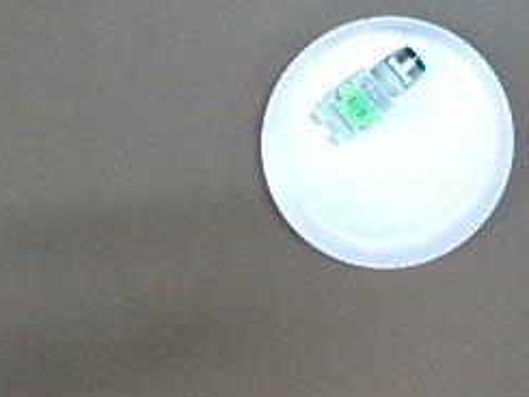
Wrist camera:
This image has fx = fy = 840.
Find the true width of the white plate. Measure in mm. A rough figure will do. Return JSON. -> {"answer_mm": 187}
